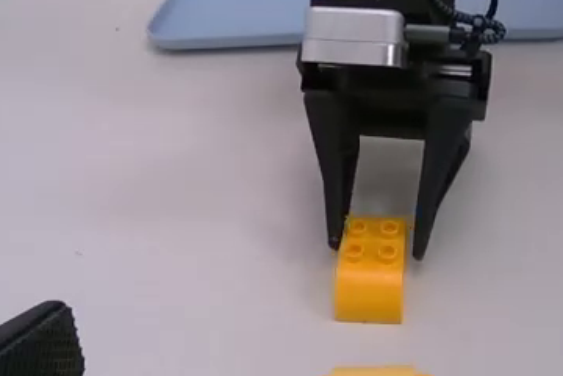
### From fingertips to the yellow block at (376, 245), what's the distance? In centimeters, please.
Approx. 21 centimeters.

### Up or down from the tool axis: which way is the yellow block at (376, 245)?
Down.

